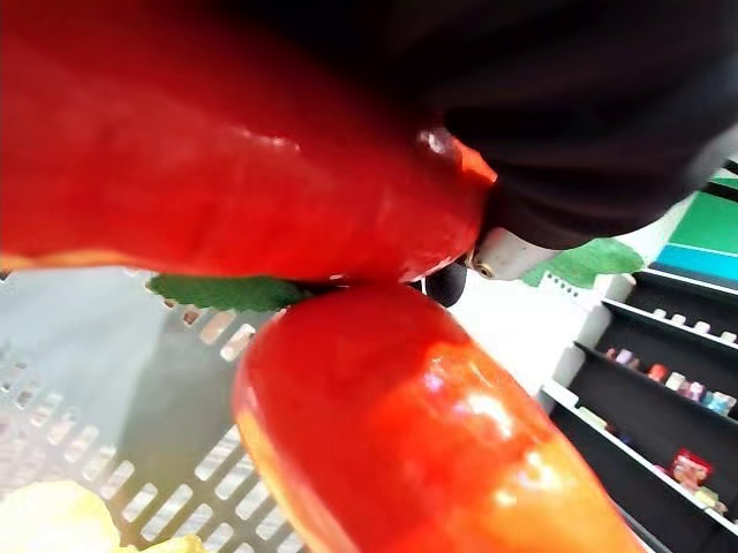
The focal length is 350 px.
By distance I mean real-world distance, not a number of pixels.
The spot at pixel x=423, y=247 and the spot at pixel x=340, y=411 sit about 1.7 inches from each other.
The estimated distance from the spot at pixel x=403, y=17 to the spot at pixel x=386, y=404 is 2.7 inches.
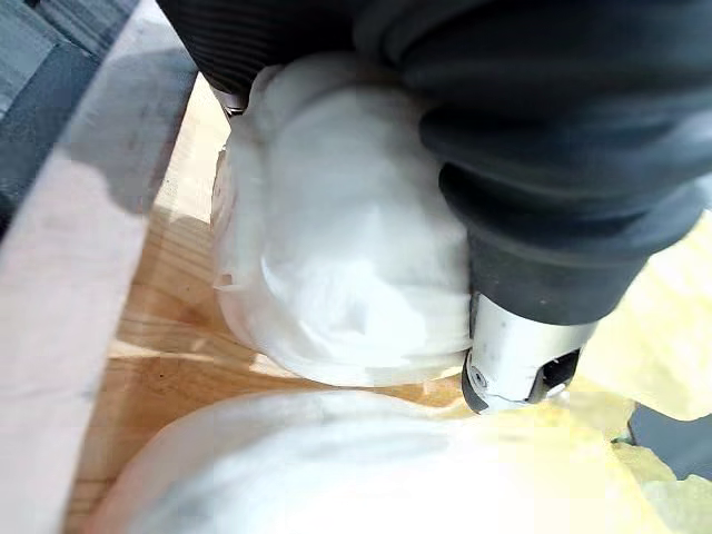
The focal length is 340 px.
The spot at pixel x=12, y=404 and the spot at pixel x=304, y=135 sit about 4.0 inches from each other.
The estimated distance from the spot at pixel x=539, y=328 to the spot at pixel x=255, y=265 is 2.9 inches.
